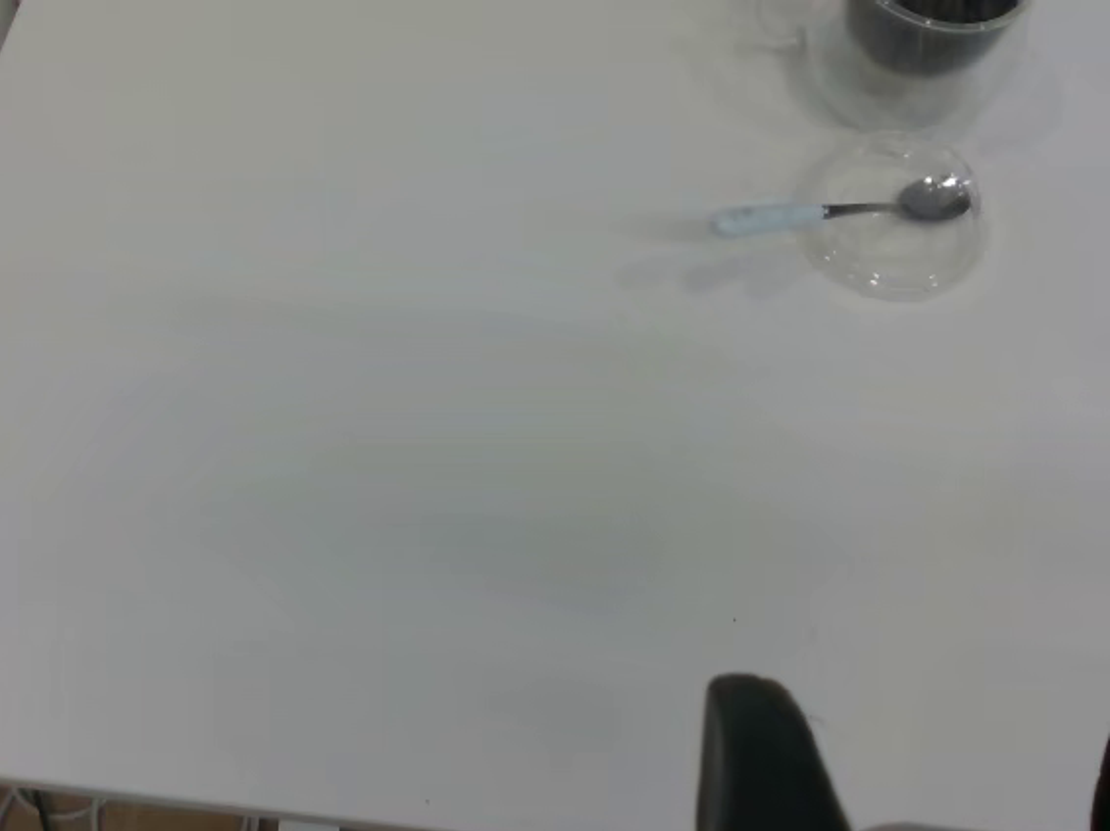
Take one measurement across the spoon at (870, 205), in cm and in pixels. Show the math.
Physical span ≈ 12.5 cm
Edge pixels: (713, 221), (972, 195)
Span in pixels = sqrt((972 - 713)^2 + (221 - 195)^2) = 260 px
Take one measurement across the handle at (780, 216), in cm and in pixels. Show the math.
Physical span ≈ 5.3 cm
Edge pixels: (713, 225), (824, 211)
Span in pixels = sqrt((824 - 713)^2 + (225 - 211)^2) = 112 px
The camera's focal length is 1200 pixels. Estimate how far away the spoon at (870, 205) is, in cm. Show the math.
Depth = focal length * physical span / span in pixels = 1200 * 12.5 / 260 = 57.7 cm
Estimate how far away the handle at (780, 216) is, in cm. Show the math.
Depth = focal length * physical span / span in pixels = 1200 * 5.3 / 112 = 56.8 cm
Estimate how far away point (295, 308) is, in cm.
54.9
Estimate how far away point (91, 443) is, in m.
0.519
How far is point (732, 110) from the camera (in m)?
0.601
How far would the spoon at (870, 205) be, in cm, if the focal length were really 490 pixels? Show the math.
Depth = focal length * physical span / span in pixels = 490 * 12.5 / 260 = 23.6 cm
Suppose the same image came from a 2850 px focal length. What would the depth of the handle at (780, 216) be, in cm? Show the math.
Depth = focal length * physical span / span in pixels = 2850 * 5.3 / 112 = 134.9 cm
